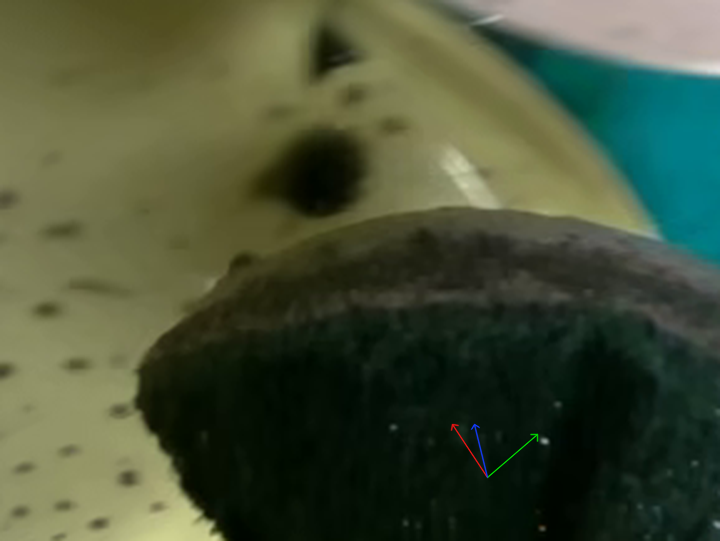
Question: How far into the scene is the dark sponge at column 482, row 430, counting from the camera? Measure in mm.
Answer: 64

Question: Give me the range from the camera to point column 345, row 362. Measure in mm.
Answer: 65

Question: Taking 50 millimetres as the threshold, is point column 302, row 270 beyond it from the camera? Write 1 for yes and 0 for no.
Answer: 1

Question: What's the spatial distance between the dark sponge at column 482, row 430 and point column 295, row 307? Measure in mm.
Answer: 19

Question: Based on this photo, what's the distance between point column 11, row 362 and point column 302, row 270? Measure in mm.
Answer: 63

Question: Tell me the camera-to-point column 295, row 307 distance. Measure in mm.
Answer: 69

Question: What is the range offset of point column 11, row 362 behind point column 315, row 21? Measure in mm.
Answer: 24

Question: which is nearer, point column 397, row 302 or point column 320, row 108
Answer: point column 397, row 302

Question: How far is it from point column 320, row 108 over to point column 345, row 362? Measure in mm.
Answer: 45

